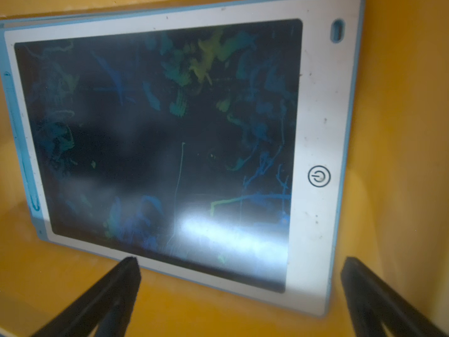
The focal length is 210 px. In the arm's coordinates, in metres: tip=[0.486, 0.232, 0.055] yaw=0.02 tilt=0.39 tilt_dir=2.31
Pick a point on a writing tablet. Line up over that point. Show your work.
Writing tablet: pixel (156, 143)
Going straight down, the gripper lands at: (257, 235)
Error right in the picture ≈ -0.063 m
Error up in the picture ≈ 0.046 m
Picture right, in the arm's axes = (cos(yaw), sin(yaw)) = (cos(0.02), sin(0.02)) = (1.000, 0.020)
Picture up, in the arm's axes = (-sin(yaw), cos(yaw)) = (-0.020, 1.000)
Move = error right × picture right + error up × picture up = -0.063 × (1.000, 0.020) + 0.046 × (-0.020, 1.000) = (-0.064, 0.045) m
Target = tip + move = (0.486, 0.232) + (-0.064, 0.045) = (0.422, 0.277) m
Distance to move = √((-0.064)² + 0.045²) = 0.078 m
Lined up before the move (within 0.02 m)? 0.078 ≥ 0.02, so no
